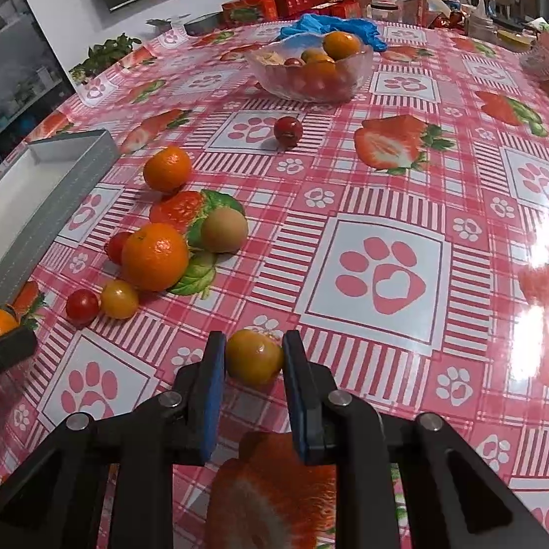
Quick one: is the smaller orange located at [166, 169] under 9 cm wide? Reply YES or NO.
YES
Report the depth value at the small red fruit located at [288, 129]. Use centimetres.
21.5 cm
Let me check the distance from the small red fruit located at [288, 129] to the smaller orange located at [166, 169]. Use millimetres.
96 mm
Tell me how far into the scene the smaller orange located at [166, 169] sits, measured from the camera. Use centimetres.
20.9 cm
